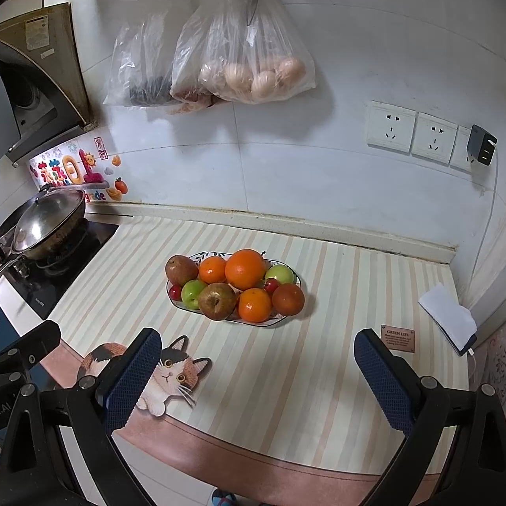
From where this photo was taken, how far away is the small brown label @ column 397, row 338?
Approximately 38.2 cm.
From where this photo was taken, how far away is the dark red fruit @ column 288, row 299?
Approximately 38.7 cm.
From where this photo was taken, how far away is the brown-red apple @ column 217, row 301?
Approximately 38.6 cm.
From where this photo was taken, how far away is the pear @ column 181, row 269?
Approximately 45.7 cm.
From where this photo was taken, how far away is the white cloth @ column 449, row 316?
Approximately 37.2 cm.
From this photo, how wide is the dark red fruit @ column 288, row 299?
Around 5.5 cm across.
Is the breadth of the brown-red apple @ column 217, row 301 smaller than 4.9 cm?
No
